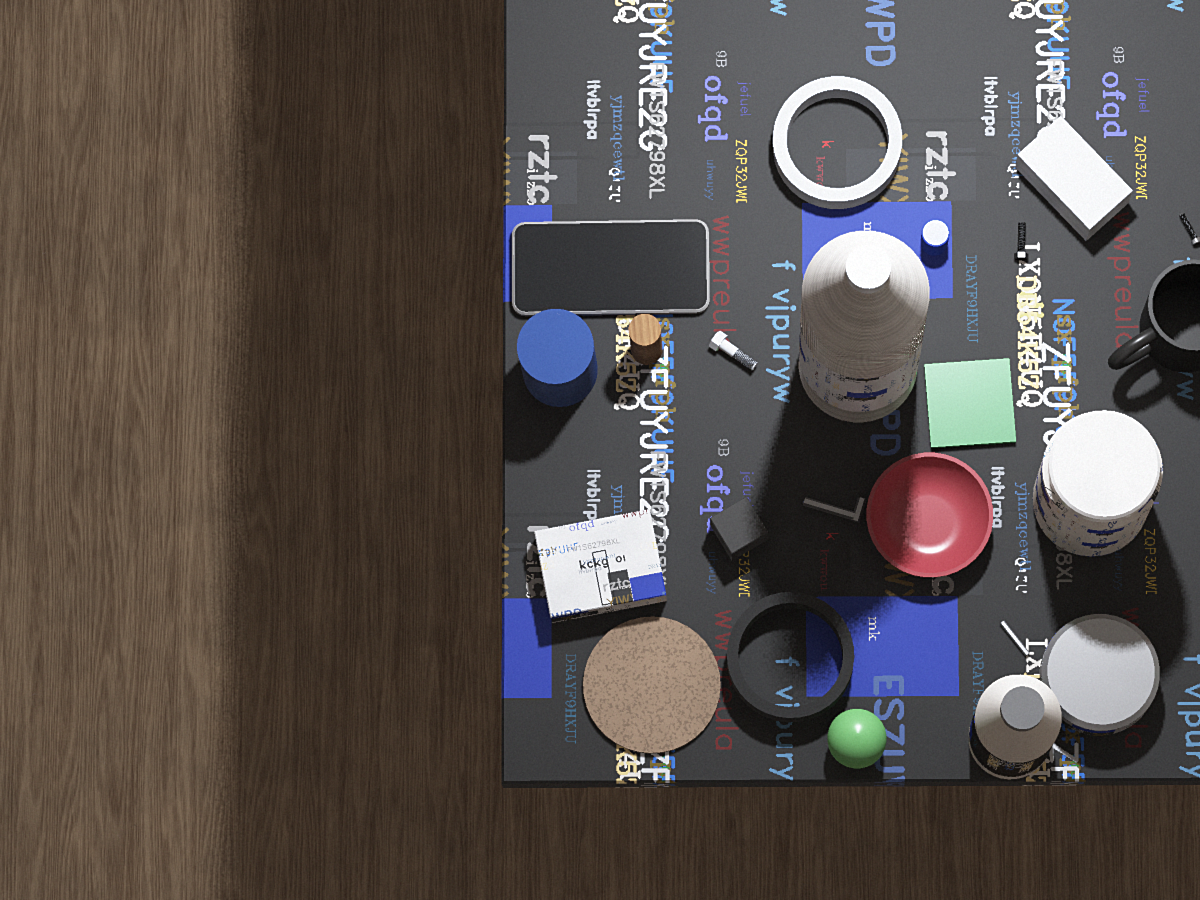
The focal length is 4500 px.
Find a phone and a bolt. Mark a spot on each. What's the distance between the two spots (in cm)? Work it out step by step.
Phone: pixel (611, 267), depth ≈ 333.7 cm
Bolt: pixel (731, 350), depth ≈ 332.0 cm
Difference in the image plane ≈ 10.8 cm
Depth difference = 333.7 - 332.0 = 1.7 cm
Straight-line distance = √(difference in the image plane² + depth difference²) = √(10.8² + 1.7²) = 10.9 cm
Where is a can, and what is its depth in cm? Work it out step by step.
Location: (1101, 673)
Edge pixels: (1073, 620), (1129, 726)
Size in pixels = √((1129 - 1073)² + (726 - 620)²) = 120 px
Physical size ≈ 8.6 cm
Depth = focal length × physical size / size in pixels = 4500 × 8.6 / 120 = 322.5 cm
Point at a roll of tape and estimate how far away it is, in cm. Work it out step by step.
Location: (808, 606)
Edge pixels: (790, 592), (790, 721)
Size in pixels = 721 - 592 = 129 px
Physical size ≈ 9.4 cm
Depth = focal length × physical size / size in pixels = 4500 × 9.4 / 129 = 327.9 cm
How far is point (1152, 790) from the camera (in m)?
3.990
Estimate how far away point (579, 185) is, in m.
3.359
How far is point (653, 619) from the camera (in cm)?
329.0
